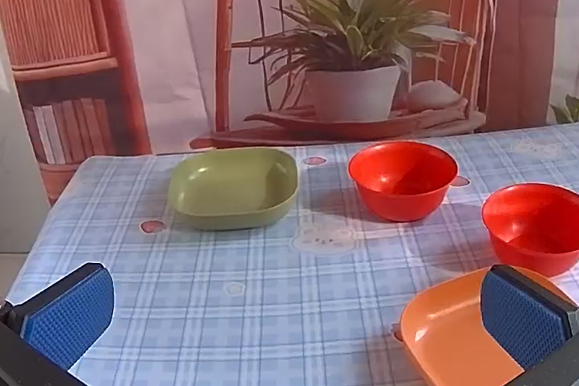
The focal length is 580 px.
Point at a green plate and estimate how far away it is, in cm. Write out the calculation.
Pixel: (243, 187)
Edge pixels: (168, 193), (297, 184)
Apparent size = √((297 - 168)² + (193 - 184)²) = 129 px
Real size ≈ 15.1 cm
Distance from the camera = focal length · real size / apparent size = 580 · 15.1 / 129 = 67.9 cm
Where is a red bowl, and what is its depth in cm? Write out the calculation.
Pixel: (414, 176)
Edge pixels: (354, 181), (451, 181)
Apparent size = 451 - 354 = 97 px
Real size ≈ 11.0 cm
Distance from the camera = focal length · real size / apparent size = 580 · 11.0 / 97 = 65.8 cm
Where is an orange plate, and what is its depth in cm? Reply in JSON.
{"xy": [448, 343], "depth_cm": 44.5}
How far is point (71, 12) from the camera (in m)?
0.803
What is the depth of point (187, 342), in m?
0.478
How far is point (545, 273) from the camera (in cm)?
48.8
